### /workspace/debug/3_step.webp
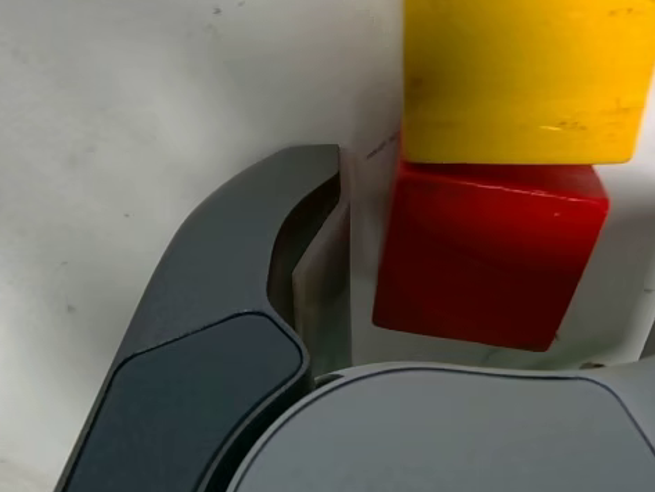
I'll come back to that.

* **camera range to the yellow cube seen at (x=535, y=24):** 0.083 metres
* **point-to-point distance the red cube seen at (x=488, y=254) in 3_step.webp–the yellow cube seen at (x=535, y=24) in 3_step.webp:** 0.044 metres
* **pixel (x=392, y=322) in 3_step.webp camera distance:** 0.121 metres
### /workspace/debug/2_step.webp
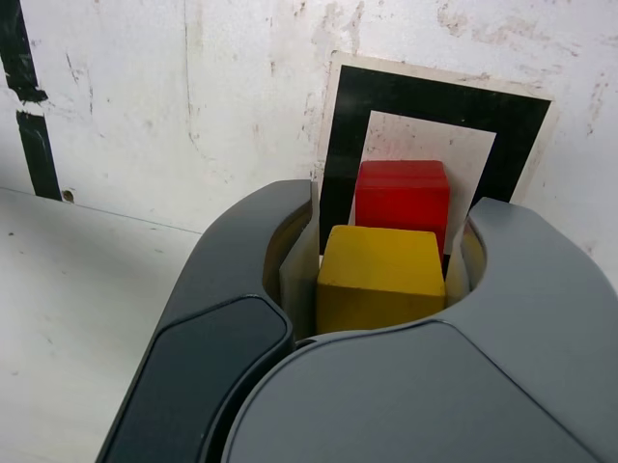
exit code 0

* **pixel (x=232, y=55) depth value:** 0.187 metres
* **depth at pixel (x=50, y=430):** 0.385 metres
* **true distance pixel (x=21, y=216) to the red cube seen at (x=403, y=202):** 0.262 metres
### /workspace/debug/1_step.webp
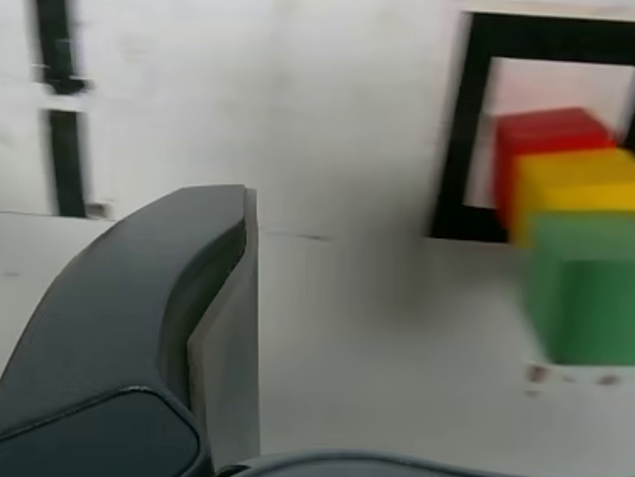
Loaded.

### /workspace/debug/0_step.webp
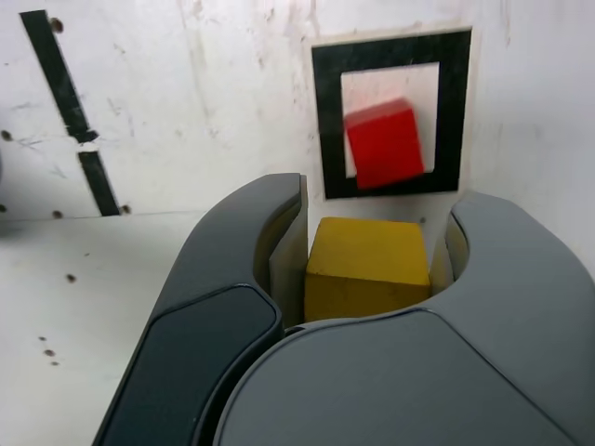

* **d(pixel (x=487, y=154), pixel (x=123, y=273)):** 0.316 metres
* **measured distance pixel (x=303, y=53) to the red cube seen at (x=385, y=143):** 0.081 metres
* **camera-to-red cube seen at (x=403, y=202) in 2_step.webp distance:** 0.161 metres
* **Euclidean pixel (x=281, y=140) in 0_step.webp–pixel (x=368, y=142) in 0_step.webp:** 0.071 metres
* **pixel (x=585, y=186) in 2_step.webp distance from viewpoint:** 0.183 metres
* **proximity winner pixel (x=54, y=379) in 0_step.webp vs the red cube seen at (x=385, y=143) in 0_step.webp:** The red cube seen at (x=385, y=143) in 0_step.webp
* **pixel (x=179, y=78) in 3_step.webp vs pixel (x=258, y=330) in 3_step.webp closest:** Pixel (x=258, y=330) in 3_step.webp
